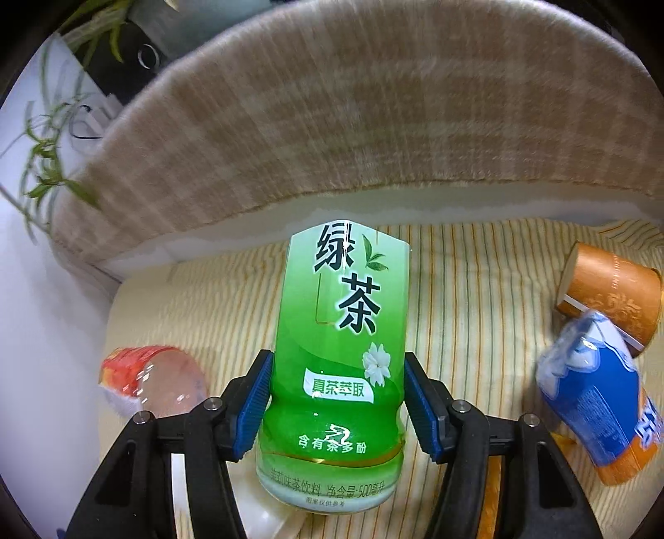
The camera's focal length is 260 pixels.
Operator: The striped cloth @ [477, 299] is how far from the camera? Give it in cm. Reply in plain English.
Robot: Depth: 17 centimeters.
Operator: Next: the point at [270, 373] or the point at [239, 257], which is closer to the camera? Reply in plain English.
Robot: That would be the point at [270, 373].
Operator: How far does the point at [544, 311] lie from the point of view of this shot? Give it in cm. Reply in plain English.
Robot: That's 15 centimeters.
